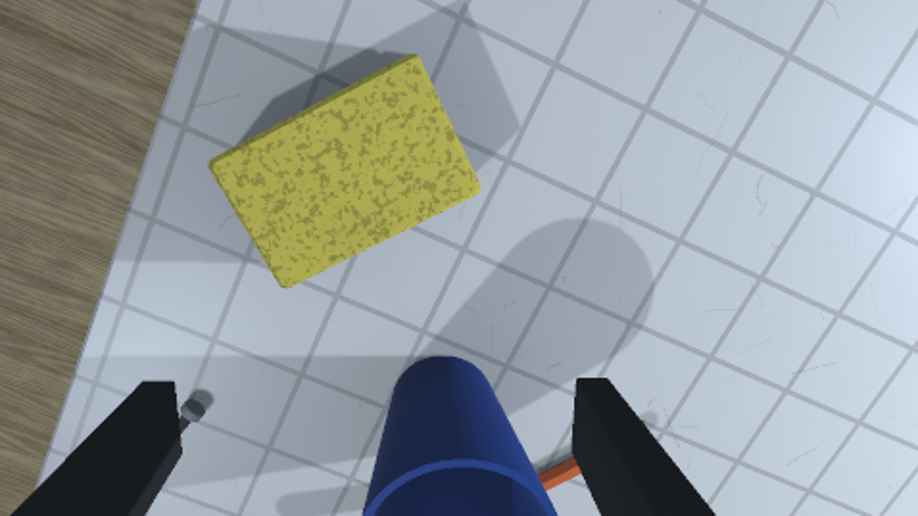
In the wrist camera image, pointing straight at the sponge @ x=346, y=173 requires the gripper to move up.
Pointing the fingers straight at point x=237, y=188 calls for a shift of 2.4 inches to the left and 0.7 inches up.
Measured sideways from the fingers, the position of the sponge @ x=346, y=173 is 0.7 inches to the left.
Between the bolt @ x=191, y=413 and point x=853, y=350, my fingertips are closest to the bolt @ x=191, y=413.
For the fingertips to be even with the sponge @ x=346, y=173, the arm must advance 6.1 inches.
